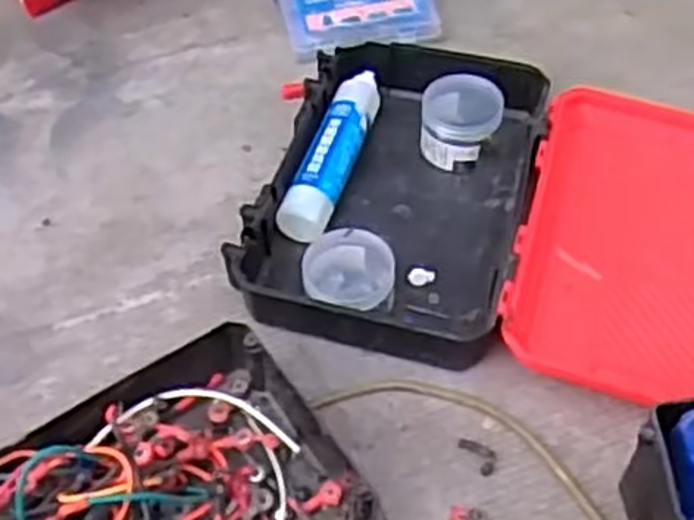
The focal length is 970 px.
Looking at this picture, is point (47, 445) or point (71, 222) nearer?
point (47, 445)

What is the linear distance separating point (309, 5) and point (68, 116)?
31.8 cm

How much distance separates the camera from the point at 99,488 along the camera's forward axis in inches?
29.42

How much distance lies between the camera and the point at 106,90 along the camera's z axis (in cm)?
114.6

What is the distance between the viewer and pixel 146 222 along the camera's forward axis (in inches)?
39.51

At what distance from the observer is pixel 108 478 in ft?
2.462

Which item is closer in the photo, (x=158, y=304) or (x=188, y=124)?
(x=158, y=304)

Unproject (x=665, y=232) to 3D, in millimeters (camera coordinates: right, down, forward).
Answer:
(319, -27, 979)

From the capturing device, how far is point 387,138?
1071 millimetres

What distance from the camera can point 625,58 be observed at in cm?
115.7

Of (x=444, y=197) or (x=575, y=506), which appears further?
(x=444, y=197)

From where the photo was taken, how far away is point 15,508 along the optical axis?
71.7 centimetres

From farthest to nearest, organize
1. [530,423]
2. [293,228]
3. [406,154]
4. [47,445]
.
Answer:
[406,154] > [293,228] > [530,423] > [47,445]

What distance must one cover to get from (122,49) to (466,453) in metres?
0.676

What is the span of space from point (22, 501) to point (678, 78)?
0.838 meters

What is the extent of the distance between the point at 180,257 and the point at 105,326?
10.5cm

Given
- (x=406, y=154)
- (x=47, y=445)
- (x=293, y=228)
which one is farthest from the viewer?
(x=406, y=154)

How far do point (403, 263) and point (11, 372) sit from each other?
0.388m

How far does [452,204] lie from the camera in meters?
1.023

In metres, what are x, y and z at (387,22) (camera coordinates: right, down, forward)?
(0.048, -0.284, 1.160)

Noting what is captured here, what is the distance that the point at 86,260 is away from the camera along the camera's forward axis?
971 mm

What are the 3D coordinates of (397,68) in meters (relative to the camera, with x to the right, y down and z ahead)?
(0.056, -0.214, 1.082)

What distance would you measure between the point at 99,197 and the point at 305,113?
23.8cm
